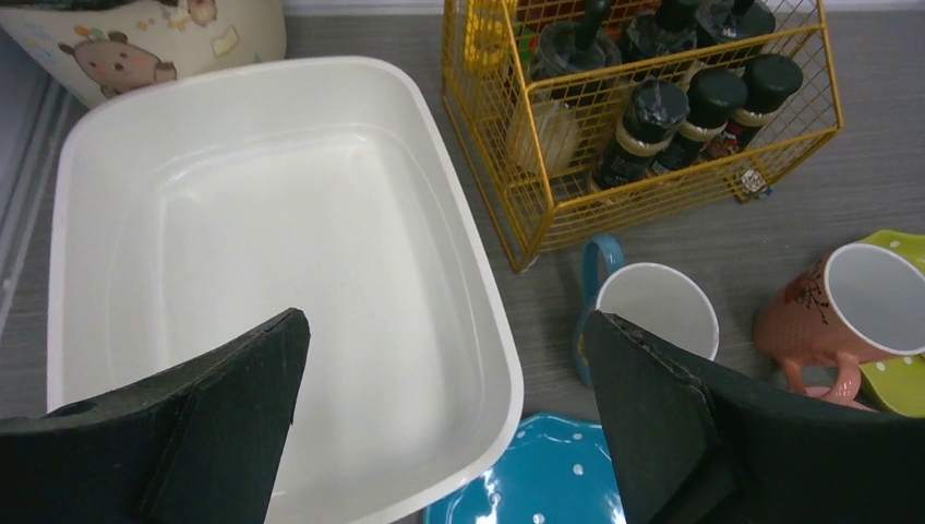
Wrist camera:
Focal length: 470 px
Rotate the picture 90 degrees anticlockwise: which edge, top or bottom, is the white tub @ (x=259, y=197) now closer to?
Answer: bottom
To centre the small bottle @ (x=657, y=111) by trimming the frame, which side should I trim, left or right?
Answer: left
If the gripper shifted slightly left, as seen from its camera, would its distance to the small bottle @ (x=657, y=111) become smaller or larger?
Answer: larger
